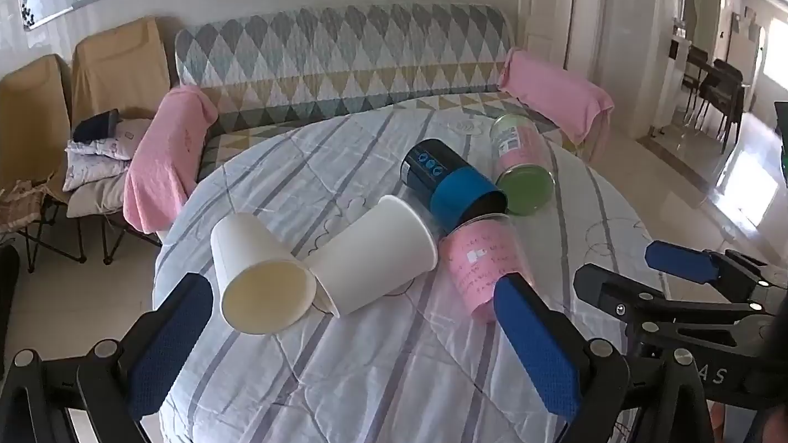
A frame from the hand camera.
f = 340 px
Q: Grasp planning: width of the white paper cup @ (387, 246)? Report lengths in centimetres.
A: 5.8
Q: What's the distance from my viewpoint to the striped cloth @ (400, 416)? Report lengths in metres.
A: 0.179
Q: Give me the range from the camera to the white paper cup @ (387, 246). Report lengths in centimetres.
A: 24.0
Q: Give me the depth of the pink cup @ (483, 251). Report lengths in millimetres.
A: 233
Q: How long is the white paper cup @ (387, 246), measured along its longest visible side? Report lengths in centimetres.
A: 8.6
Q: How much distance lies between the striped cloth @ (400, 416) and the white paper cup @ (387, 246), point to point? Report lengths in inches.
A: 4.8
